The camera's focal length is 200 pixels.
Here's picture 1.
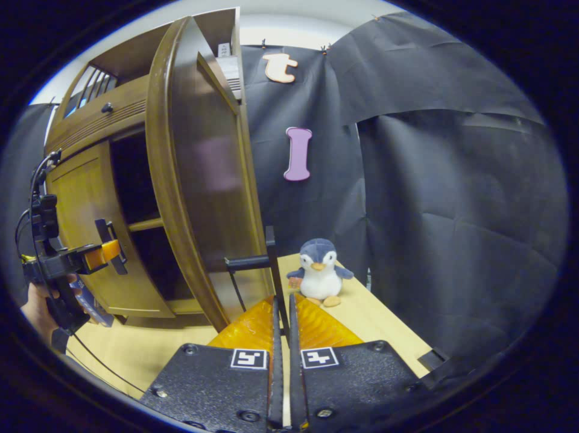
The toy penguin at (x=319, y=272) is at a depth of 51 cm.
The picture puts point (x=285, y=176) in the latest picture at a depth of 97 cm.
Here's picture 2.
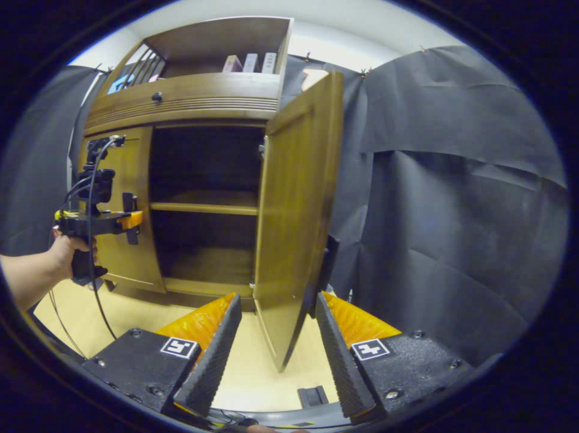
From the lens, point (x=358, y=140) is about 98 cm away.
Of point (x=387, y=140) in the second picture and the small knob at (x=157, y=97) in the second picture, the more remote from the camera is point (x=387, y=140) in the second picture.
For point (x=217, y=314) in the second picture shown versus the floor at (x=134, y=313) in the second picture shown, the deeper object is the floor at (x=134, y=313) in the second picture shown.
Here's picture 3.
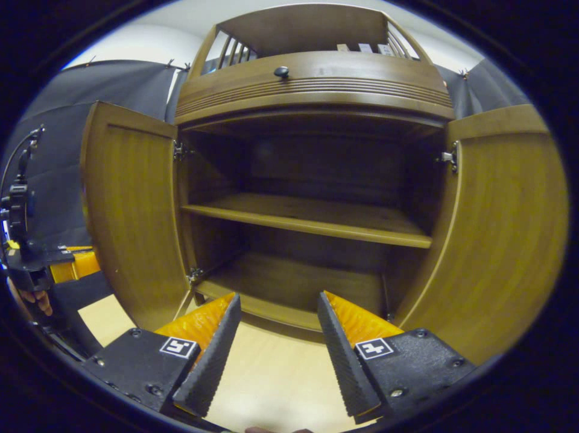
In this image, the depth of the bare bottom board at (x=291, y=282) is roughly 57 cm.
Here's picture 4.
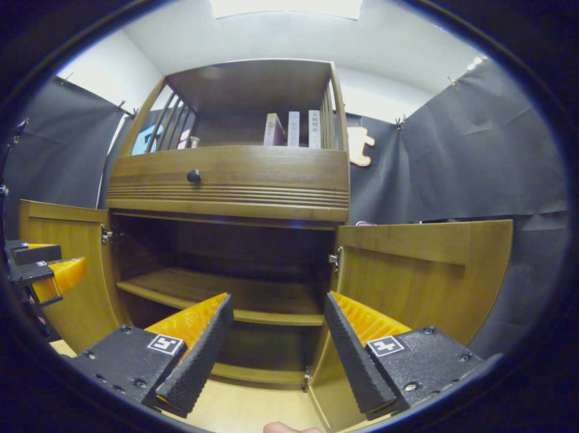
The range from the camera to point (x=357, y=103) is 113 cm.
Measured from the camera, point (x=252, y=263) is 61 cm away.
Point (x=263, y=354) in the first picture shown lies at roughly 6 cm from the camera.
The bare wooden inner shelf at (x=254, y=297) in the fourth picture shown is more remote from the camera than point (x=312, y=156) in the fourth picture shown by 11 cm.
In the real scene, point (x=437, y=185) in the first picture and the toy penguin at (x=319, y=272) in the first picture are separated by 50 cm, point to point.
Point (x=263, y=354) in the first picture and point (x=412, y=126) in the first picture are 75 cm apart.
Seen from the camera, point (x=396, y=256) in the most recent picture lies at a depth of 17 cm.
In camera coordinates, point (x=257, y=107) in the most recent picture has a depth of 70 cm.
